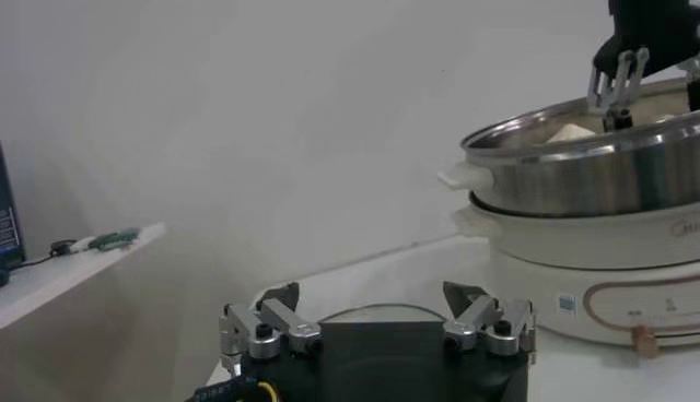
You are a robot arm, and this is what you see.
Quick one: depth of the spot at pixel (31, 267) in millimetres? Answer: 572 millimetres.
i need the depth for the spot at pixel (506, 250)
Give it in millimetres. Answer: 409 millimetres.
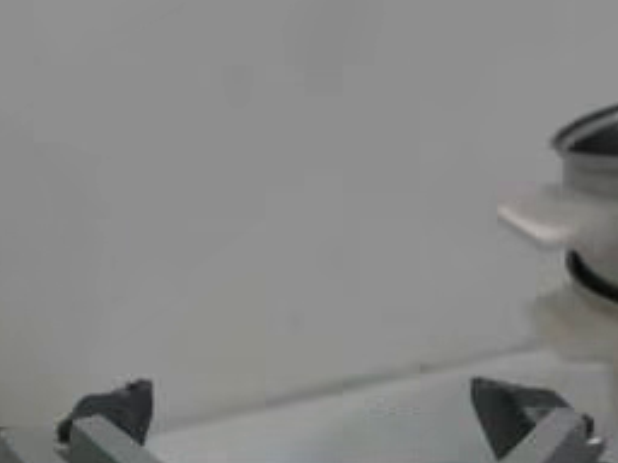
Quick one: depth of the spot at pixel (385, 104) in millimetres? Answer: 686 millimetres.
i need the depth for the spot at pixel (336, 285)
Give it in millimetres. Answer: 717 millimetres.
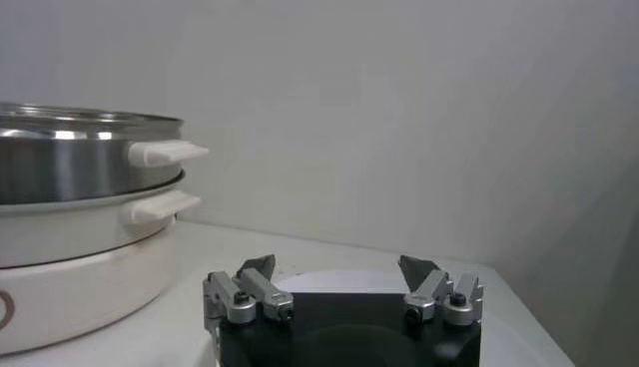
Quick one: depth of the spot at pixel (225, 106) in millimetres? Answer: 646 millimetres.
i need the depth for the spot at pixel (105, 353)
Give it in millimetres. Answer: 317 millimetres.
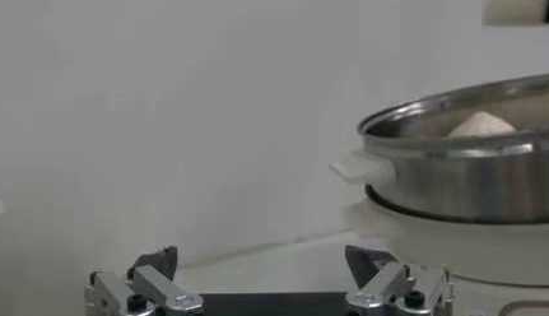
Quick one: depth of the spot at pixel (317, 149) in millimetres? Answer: 735 millimetres.
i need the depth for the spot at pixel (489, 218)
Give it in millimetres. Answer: 347 millimetres.
